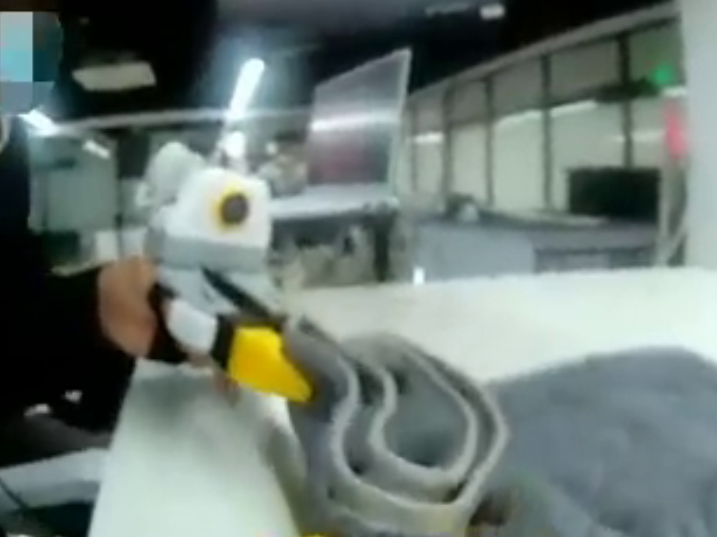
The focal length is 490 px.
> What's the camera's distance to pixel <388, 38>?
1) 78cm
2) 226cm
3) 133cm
1
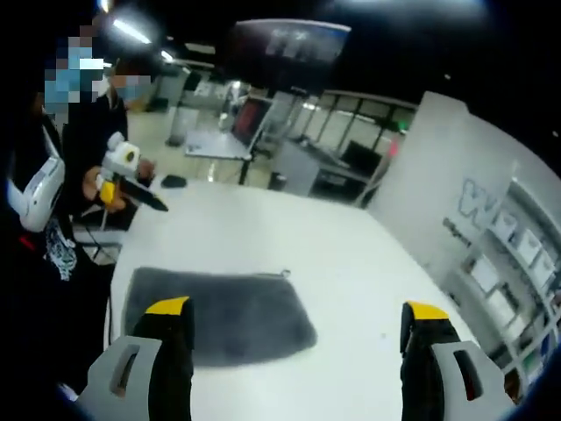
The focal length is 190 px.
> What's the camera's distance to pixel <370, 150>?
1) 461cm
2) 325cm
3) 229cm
2
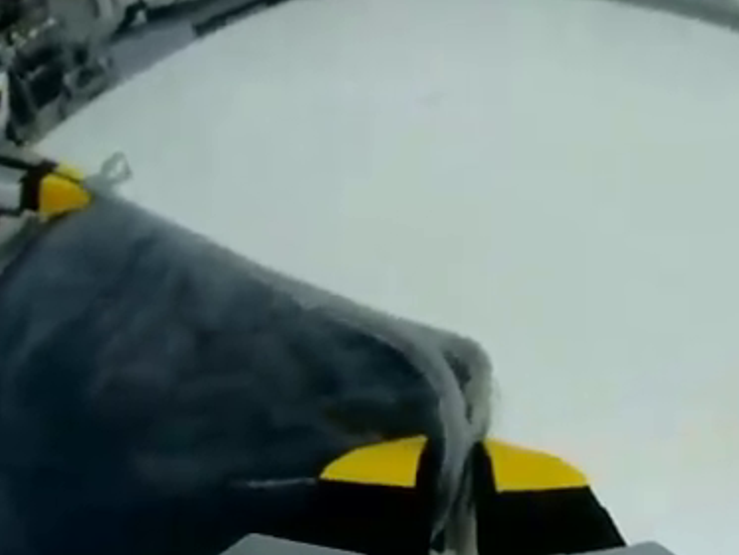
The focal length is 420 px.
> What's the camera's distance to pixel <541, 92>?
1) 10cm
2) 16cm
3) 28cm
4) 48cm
3
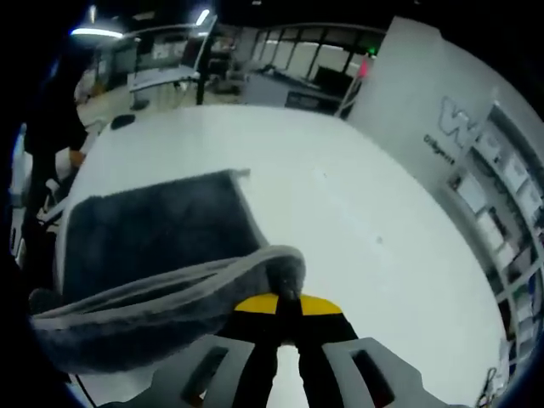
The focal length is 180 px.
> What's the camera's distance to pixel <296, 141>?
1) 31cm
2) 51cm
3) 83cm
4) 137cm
2
